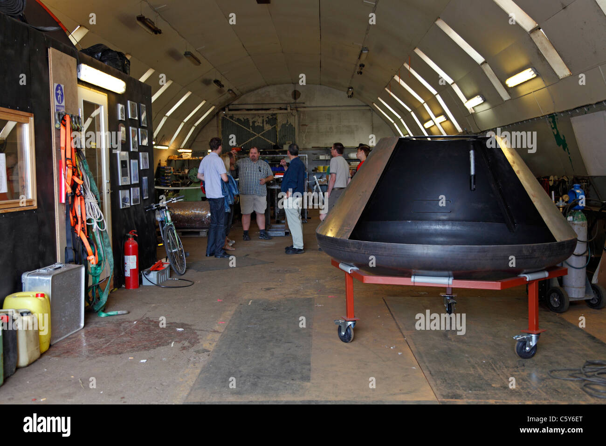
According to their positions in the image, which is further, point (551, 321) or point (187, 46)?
point (187, 46)

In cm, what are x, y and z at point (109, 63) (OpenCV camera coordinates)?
(-223, -184, 565)

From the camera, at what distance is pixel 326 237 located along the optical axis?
12.8ft

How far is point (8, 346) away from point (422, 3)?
307 inches

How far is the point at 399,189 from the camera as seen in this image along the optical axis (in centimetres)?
476

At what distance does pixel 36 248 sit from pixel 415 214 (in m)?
3.43

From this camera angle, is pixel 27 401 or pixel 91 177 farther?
pixel 91 177

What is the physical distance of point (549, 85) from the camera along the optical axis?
282 inches

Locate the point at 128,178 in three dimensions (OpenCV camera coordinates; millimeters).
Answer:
(-2126, -538, 5980)

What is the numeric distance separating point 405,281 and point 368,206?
1.43 metres

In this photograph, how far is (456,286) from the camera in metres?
3.38

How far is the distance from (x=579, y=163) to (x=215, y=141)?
5.46 m

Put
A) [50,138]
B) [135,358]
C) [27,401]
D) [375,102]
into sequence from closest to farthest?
[27,401] → [135,358] → [50,138] → [375,102]

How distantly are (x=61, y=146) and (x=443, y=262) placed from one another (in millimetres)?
3433

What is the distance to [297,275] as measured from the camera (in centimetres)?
658

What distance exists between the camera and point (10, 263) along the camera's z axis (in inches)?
148

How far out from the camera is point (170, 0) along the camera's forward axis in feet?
30.6

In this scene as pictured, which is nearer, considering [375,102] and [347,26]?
[347,26]

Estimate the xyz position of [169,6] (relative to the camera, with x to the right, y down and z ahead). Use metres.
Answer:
(-2.63, -4.26, 9.64)

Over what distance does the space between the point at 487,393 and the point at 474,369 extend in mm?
394

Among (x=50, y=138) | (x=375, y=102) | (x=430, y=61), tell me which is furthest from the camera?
(x=375, y=102)

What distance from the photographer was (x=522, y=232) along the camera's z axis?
4562 mm

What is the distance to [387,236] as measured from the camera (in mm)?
4895
